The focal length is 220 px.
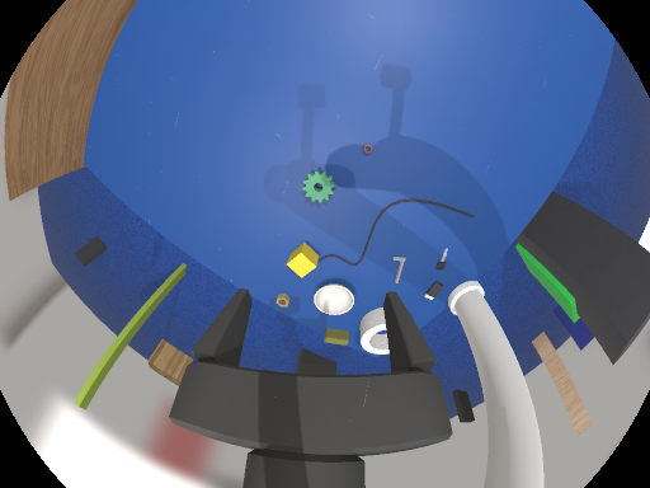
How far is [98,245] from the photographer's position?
1.487m

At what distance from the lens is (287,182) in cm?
34.7

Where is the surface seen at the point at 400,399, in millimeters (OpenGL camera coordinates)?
(27, -56, -63)

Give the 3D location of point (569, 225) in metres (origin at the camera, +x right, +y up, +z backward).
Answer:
(1.300, 0.098, -0.652)

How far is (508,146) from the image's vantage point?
273 millimetres

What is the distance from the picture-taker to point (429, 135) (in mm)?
290

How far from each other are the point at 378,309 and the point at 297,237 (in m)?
0.234

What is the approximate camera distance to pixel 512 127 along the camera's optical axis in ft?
0.838

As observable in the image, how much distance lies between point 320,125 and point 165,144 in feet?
0.989

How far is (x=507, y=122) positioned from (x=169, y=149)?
0.623m

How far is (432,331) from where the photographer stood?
1682 mm

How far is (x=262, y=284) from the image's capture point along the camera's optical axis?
45.1 centimetres

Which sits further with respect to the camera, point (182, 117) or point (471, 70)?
point (182, 117)

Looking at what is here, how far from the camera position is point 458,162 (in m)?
0.303

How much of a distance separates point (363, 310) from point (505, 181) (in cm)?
39.8

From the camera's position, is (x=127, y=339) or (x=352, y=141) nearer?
(x=352, y=141)

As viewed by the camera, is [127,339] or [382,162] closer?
[382,162]
